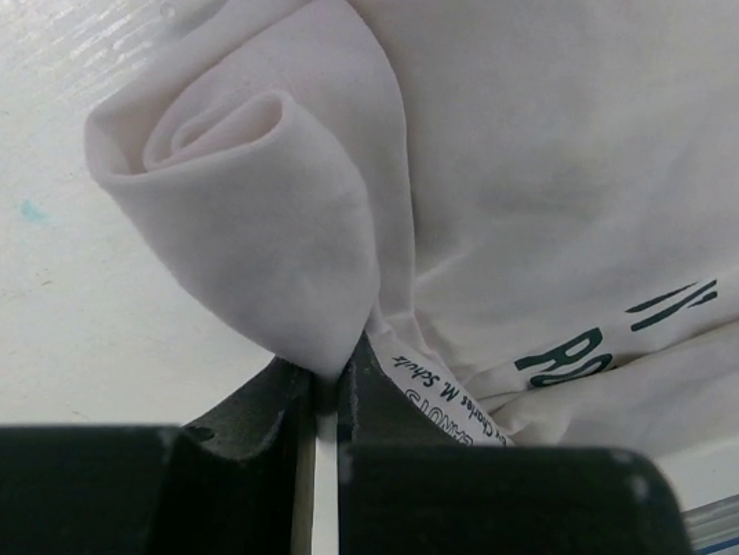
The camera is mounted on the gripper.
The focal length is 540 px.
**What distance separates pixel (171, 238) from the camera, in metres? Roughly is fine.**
0.10 metres.

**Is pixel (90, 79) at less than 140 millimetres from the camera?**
Yes.

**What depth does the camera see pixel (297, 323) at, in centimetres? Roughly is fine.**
11 centimetres.

